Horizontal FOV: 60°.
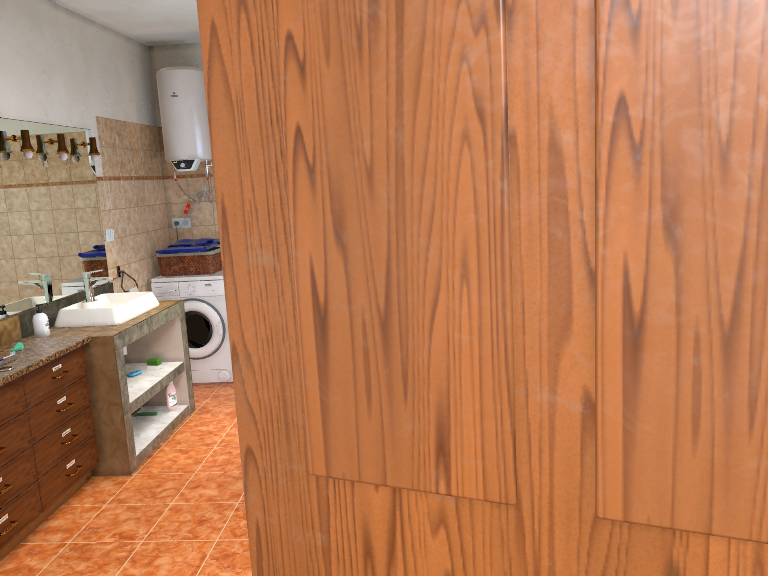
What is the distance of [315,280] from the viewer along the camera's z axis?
85.1cm

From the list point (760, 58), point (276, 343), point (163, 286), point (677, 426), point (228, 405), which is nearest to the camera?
point (760, 58)

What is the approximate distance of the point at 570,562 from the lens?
784mm

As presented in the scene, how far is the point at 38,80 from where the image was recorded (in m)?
3.783

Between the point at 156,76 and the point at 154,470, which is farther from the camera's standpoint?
the point at 156,76

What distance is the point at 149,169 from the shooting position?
5243mm

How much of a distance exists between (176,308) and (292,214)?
12.124 feet

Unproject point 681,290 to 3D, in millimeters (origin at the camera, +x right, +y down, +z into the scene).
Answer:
(305, 3, 678)

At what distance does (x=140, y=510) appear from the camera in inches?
125.44

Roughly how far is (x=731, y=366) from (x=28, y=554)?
3.074 meters

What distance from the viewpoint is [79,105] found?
4.222 meters

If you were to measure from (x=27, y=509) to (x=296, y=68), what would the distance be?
2848mm

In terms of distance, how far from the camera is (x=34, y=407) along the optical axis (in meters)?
2.995

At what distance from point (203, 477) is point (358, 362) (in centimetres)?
296.2

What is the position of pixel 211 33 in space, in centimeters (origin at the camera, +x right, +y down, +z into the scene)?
(-22.3, -32.9, 85.4)

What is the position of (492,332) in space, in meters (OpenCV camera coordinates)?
(0.126, 0.052, 0.768)

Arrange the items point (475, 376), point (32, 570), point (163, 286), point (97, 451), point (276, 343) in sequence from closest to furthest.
point (475, 376) < point (276, 343) < point (32, 570) < point (97, 451) < point (163, 286)

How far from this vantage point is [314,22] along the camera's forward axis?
0.789 m

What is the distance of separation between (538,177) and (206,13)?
47.9 cm

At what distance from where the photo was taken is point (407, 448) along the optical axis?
840mm

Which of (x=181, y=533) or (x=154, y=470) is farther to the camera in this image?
(x=154, y=470)

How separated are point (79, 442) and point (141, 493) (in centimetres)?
40.7

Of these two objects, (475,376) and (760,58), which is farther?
(475,376)
